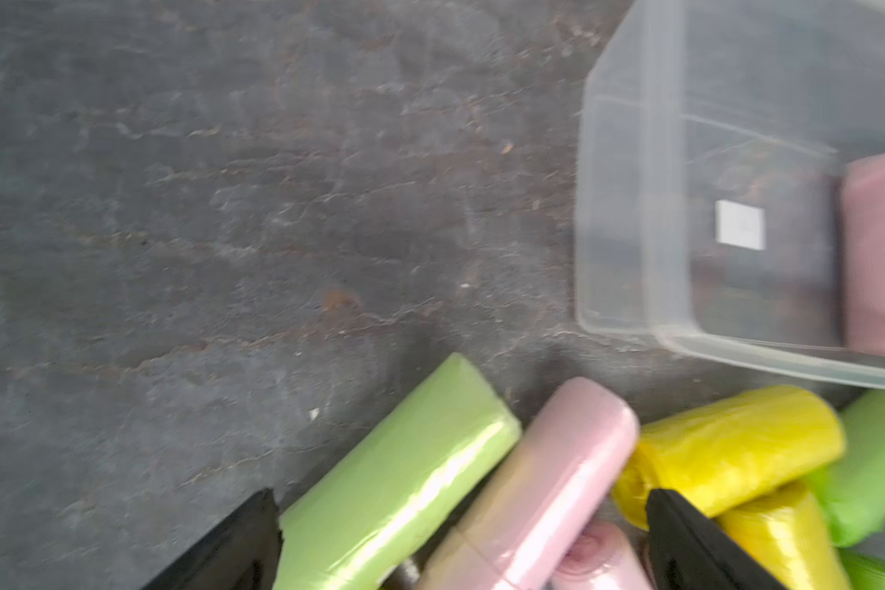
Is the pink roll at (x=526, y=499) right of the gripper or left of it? right
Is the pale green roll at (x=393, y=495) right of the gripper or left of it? left
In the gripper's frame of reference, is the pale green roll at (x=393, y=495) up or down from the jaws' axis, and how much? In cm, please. 6.5cm down
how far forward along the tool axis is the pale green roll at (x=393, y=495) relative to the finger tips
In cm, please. 5.5cm
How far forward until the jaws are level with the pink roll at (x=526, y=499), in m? 0.062m
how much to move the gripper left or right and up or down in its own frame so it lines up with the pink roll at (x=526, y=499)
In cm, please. 3.3cm right; 7.7cm down
